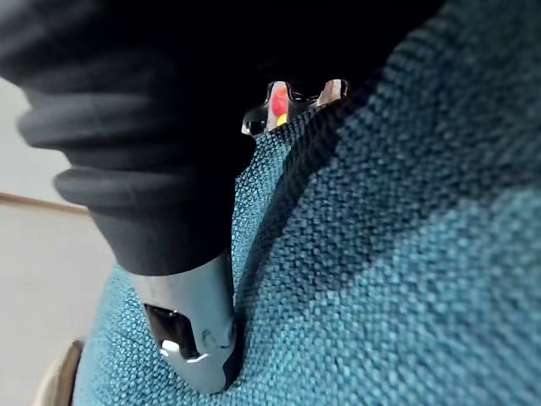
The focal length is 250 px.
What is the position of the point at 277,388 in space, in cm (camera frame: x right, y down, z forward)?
(0.4, 4.9, 7.1)

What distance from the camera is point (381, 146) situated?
59 mm

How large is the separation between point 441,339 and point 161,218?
2.50 inches

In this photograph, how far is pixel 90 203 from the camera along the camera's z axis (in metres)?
0.06

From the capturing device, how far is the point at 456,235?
0.05m

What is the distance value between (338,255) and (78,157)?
64 mm

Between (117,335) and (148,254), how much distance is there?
0.06 metres

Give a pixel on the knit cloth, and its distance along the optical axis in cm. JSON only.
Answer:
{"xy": [406, 255], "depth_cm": 5.5}

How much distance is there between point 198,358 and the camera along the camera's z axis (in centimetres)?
7.3

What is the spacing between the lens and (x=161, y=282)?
0.214 feet

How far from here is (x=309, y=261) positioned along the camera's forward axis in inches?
2.74

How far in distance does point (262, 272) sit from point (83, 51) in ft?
0.21

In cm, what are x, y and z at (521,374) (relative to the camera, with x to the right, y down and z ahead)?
(3.8, 2.4, 3.7)

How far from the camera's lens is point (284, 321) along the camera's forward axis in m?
0.07

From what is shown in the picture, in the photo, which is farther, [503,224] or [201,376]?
[201,376]

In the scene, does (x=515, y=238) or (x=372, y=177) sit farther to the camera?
(x=372, y=177)

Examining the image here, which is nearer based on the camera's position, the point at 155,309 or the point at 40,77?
the point at 40,77

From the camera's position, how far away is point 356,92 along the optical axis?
65 millimetres
